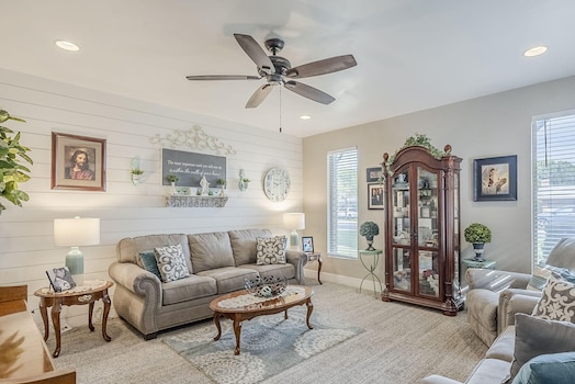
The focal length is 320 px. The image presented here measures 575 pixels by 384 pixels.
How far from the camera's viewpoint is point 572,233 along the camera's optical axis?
334cm

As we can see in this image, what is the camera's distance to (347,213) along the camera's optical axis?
5530 millimetres

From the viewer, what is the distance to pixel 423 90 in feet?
12.4

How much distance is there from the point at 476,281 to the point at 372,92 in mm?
2399

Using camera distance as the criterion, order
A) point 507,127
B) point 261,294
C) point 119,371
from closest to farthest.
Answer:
point 119,371 < point 261,294 < point 507,127

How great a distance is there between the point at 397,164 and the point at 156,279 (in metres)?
3.26

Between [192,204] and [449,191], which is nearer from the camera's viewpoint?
[449,191]

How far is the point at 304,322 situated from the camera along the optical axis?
3.58 m

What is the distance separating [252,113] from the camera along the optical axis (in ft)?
15.4

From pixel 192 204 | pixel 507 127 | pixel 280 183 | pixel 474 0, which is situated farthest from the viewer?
pixel 280 183

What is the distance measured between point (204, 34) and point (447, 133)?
10.9 feet

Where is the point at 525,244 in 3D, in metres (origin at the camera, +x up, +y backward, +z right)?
(-0.60, -3.63, 2.74)

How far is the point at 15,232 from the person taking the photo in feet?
10.9

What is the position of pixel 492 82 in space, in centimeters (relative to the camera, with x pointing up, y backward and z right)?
(122, -358, 229)

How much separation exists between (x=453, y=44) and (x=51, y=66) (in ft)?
12.3

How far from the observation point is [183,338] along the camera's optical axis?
3.22m

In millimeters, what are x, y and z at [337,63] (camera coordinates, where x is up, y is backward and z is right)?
(937, -2375, 367)

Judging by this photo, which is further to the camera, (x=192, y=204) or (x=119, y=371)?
(x=192, y=204)

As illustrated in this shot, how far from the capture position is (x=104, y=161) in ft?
12.8

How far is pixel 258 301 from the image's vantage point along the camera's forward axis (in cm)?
304

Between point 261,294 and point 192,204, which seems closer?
point 261,294

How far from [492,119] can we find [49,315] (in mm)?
5519

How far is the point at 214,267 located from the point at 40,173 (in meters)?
2.17
